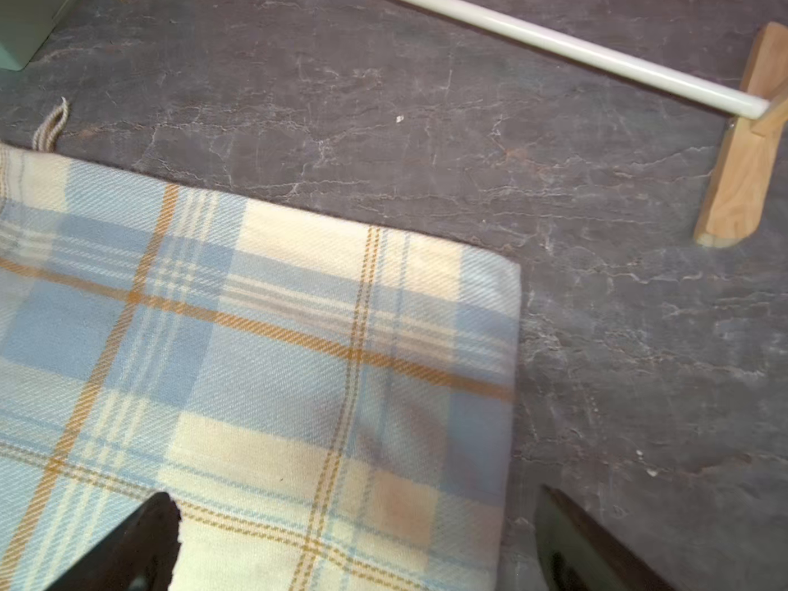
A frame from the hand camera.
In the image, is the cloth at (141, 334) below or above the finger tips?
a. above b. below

a.

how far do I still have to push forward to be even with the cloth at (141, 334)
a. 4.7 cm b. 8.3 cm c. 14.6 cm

c.

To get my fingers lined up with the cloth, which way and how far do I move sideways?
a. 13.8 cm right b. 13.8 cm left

b.

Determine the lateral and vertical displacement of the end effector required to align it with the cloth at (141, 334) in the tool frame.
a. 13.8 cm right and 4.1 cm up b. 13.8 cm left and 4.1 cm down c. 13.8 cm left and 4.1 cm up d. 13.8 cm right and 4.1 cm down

b.

